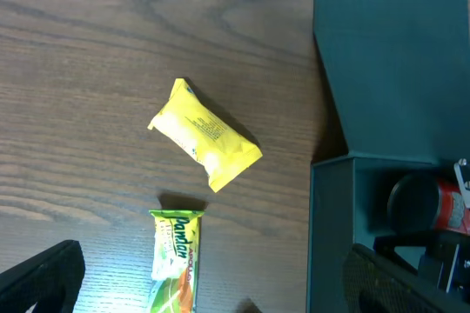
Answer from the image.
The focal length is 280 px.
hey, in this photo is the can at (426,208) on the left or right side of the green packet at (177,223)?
right
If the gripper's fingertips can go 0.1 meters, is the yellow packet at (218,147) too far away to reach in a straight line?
yep
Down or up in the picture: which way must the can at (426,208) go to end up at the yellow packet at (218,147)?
up
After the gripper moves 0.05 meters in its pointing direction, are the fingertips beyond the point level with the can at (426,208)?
nope
